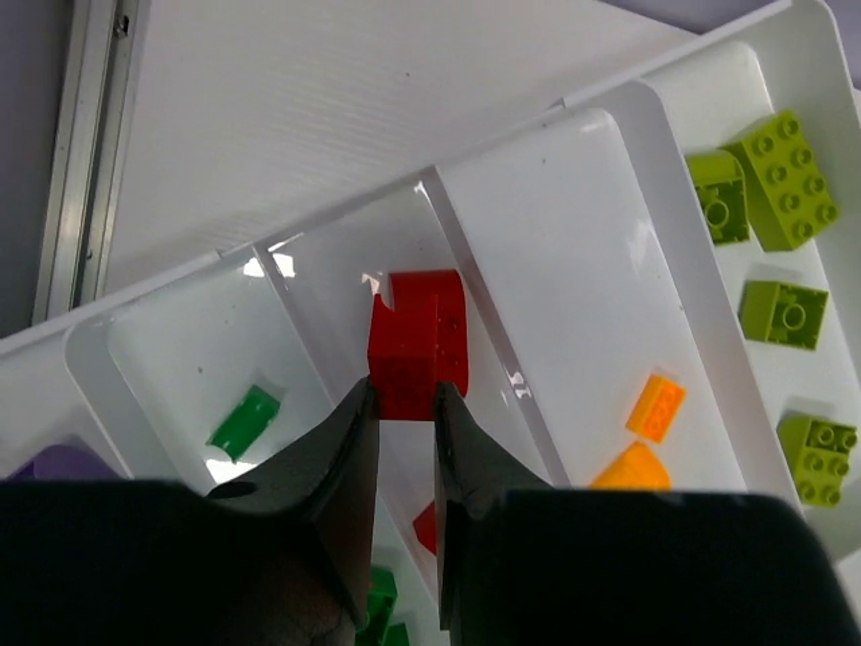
[request] Give the true size of the orange lego at x=662, y=397 along its longest axis.
[reply] Somewhere around 1.2 inches.
[request] What's the actual width across the orange lego at x=662, y=397?
[reply] Around 0.8 inches, I'd say.
[request] Tell me the distance from the viewpoint to the orange lego at x=662, y=397.
[reply] The depth is 10.6 inches.
[request] What is the true 3D distance from the small green brick at x=782, y=312 to the orange lego at x=662, y=397?
[reply] I get 3.0 inches.
[request] what depth is the red lego brick at x=413, y=288 at
[reply] The depth is 9.3 inches.
